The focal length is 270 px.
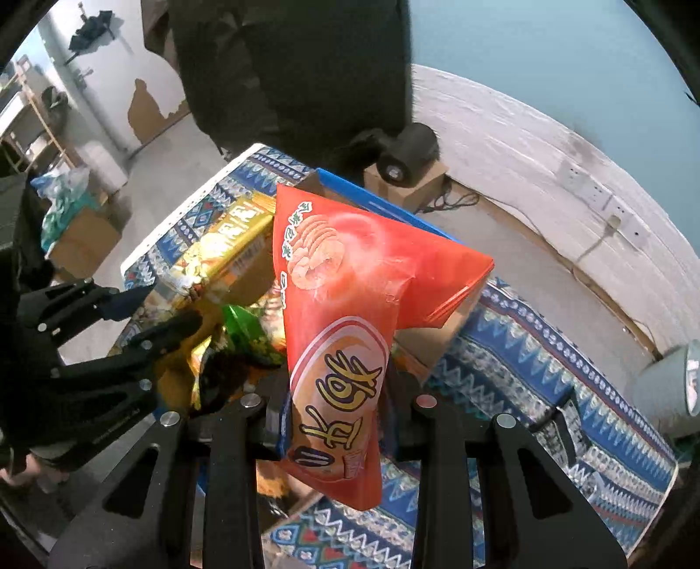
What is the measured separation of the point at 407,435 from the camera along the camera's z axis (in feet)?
0.212

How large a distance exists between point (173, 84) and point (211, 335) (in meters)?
2.455

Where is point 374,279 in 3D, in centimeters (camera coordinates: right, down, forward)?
(1.0, -0.1, 7.4)

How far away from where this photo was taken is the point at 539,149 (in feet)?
1.661

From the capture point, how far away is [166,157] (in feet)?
4.566

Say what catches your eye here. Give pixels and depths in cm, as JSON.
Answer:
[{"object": "black roll", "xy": [407, 153], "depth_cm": 69.4}, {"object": "orange-red chip bag", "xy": [346, 307], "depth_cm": 7.3}]

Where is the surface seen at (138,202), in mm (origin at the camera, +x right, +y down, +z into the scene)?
(-1155, -467, 1193)

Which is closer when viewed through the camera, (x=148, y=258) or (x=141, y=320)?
(x=141, y=320)

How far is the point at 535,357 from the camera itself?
0.248 m

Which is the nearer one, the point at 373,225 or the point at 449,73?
the point at 373,225

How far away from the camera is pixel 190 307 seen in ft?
0.517

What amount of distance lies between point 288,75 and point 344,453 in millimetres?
598

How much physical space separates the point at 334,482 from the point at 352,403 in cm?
4.0

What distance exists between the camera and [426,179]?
2.522ft

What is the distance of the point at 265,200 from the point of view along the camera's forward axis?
18.5 cm

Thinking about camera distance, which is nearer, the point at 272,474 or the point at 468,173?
the point at 272,474

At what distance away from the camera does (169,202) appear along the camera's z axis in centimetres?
112.3

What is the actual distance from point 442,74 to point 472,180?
0.369m
